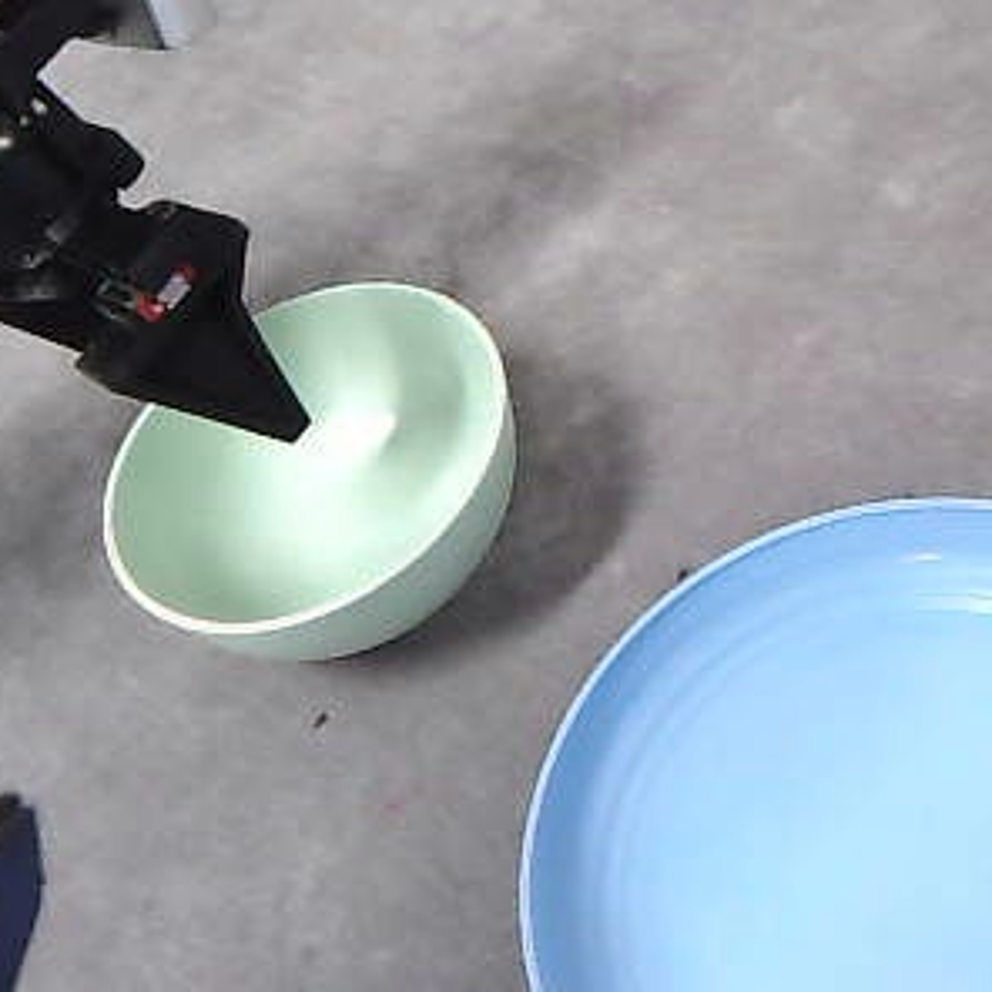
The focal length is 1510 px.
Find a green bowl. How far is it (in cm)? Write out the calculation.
Pixel: (316, 547)
Endpoints: (162, 617), (492, 343)
Size in pixels = sqrt((492 - 162)**2 + (617 - 343)**2) = 429 px
Real size ~ 13.0 cm
Distance = focal length * real size / size in pixels = 1510 * 13.0 / 429 = 45.8 cm
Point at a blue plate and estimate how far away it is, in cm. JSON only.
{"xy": [852, 986], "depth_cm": 36.7}
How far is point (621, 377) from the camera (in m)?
0.515
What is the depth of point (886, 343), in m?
0.488
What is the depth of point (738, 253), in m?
0.533
